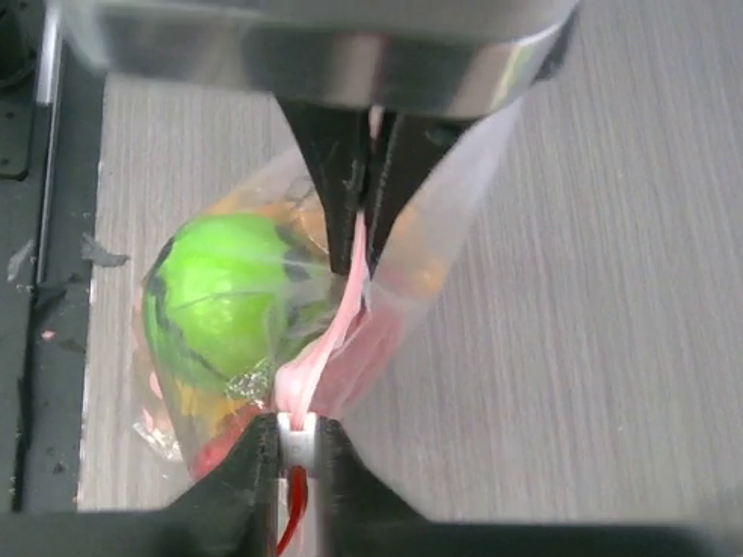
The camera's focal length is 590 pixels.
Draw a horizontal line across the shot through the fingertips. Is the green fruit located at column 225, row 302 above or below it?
above
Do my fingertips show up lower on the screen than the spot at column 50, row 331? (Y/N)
Y
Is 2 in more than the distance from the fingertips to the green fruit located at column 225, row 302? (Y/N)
N
